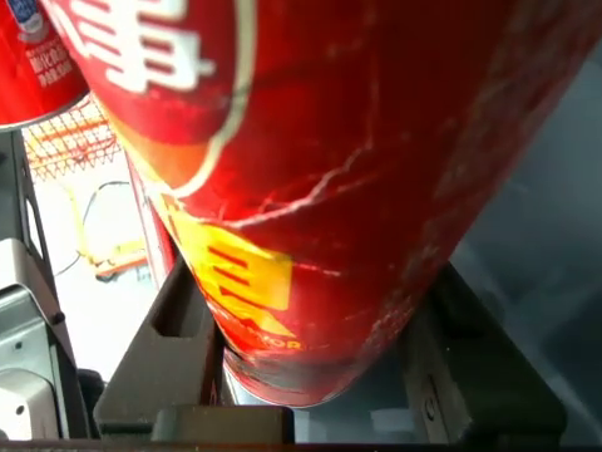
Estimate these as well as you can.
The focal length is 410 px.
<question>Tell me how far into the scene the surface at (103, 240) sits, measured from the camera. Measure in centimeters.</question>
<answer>Seen from the camera, the surface at (103, 240) lies at a depth of 120.9 centimeters.</answer>
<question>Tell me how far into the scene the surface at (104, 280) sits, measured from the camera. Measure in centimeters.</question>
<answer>Seen from the camera, the surface at (104, 280) lies at a depth of 114.8 centimeters.</answer>
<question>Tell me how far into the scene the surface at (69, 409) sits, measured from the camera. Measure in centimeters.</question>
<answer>Seen from the camera, the surface at (69, 409) lies at a depth of 30.4 centimeters.</answer>
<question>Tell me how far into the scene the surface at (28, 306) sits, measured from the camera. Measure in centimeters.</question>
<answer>Seen from the camera, the surface at (28, 306) lies at a depth of 33.7 centimeters.</answer>
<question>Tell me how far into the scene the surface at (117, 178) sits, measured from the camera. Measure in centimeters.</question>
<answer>Seen from the camera, the surface at (117, 178) lies at a depth of 133.7 centimeters.</answer>
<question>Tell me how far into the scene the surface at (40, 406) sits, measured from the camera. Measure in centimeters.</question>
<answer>Seen from the camera, the surface at (40, 406) lies at a depth of 28.7 centimeters.</answer>
